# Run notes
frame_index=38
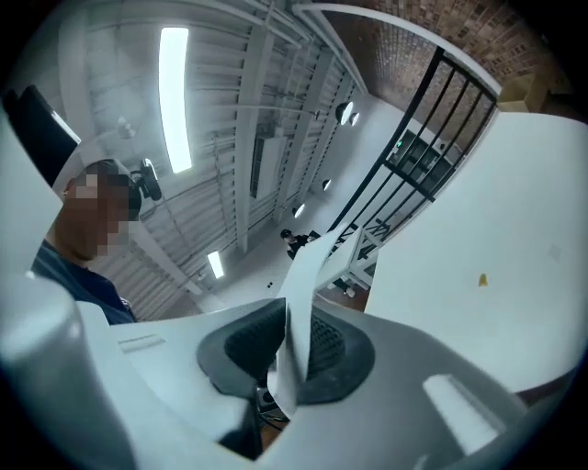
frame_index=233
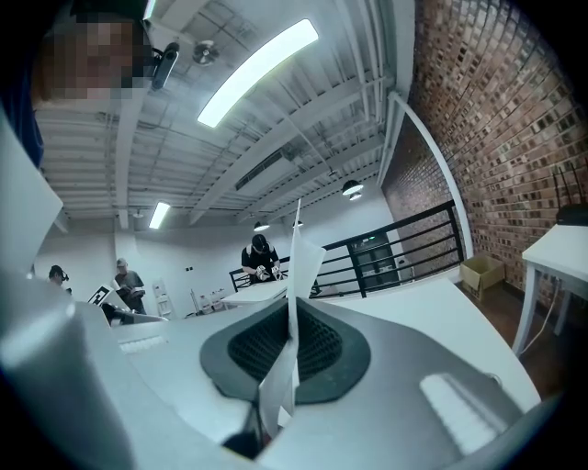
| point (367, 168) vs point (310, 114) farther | point (367, 168) |
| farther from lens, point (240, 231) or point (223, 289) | point (240, 231) |
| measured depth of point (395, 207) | 3.82 m |
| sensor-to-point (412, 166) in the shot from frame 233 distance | 1.79 m |
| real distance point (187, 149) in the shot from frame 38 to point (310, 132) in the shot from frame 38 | 3.62 m |
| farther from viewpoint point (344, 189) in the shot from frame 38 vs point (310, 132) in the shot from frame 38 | point (344, 189) in the shot from frame 38 |
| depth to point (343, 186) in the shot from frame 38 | 5.68 m |
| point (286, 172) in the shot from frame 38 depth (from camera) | 3.64 m |
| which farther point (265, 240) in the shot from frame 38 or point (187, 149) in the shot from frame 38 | point (265, 240) in the shot from frame 38 |
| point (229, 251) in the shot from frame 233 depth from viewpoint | 4.37 m |
